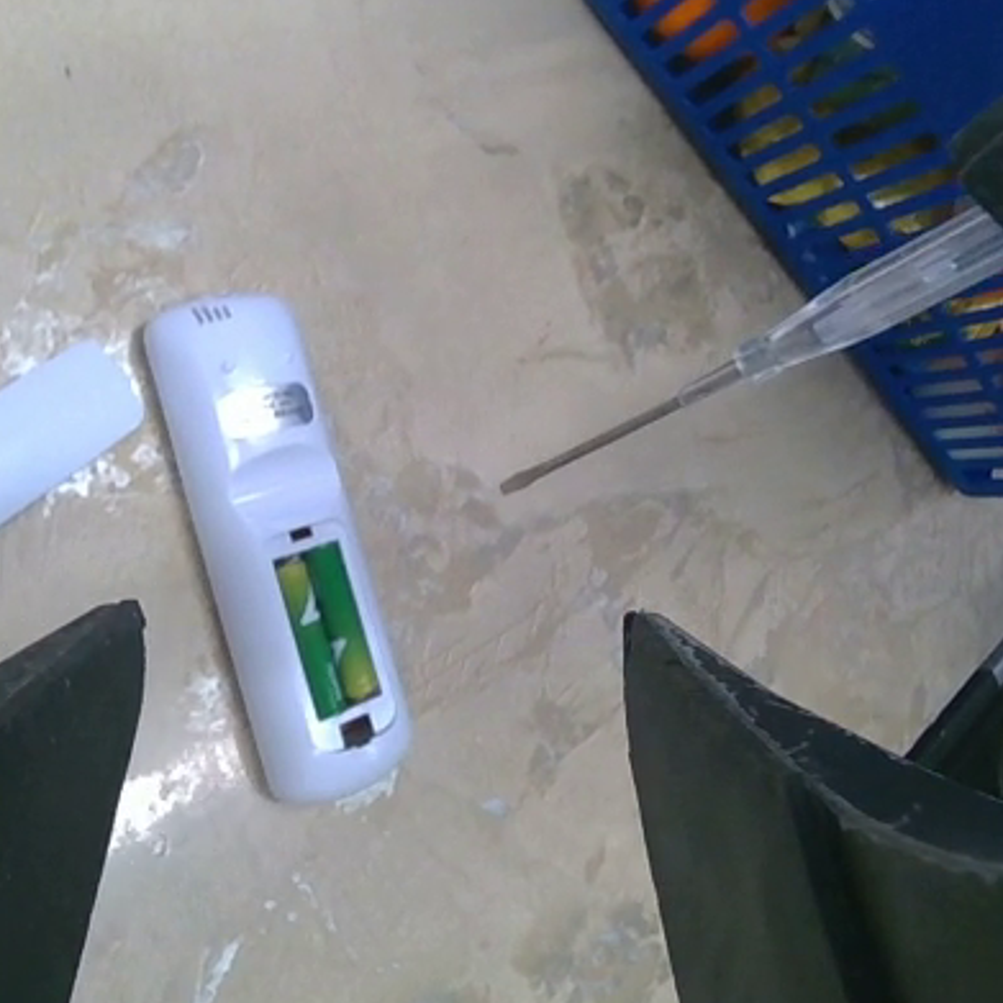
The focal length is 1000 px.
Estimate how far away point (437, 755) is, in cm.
31.1
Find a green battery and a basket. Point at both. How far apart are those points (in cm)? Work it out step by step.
Green battery: at (311, 642), depth ≈ 27.0 cm
Basket: at (819, 6), depth ≈ 35.7 cm
Offset in the image plane ≈ 27.4 cm
Depth offset = 35.7 − 27.0 = 8.7 cm
Distance = √(offset in the image plane² + depth offset²) = √(27.4² + 8.7²) = 28.7 cm
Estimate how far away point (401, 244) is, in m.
0.34
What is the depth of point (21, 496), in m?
0.24
